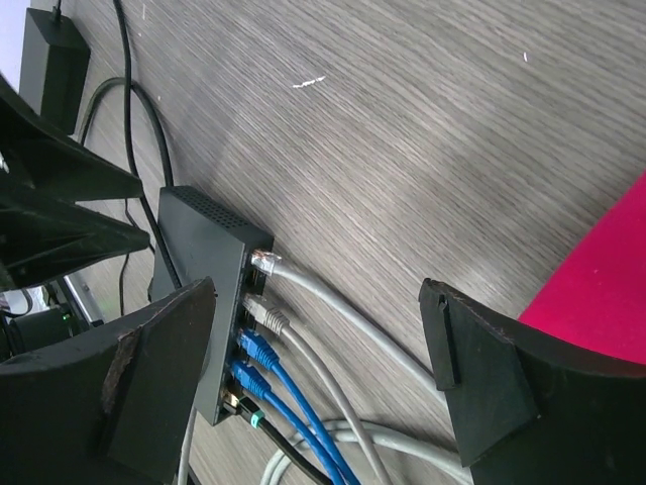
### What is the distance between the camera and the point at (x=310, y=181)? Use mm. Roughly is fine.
around 231 millimetres

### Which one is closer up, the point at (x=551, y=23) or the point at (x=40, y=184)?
the point at (x=551, y=23)

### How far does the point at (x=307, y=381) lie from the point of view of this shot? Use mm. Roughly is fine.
around 261 millimetres

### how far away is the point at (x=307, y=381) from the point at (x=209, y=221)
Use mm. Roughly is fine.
around 123 millimetres

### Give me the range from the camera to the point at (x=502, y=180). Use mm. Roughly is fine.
around 165 millimetres

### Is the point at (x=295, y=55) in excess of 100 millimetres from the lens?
yes

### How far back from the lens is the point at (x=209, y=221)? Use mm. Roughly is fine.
around 260 millimetres

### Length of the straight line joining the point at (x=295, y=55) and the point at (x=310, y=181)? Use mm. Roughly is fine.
around 72 millimetres

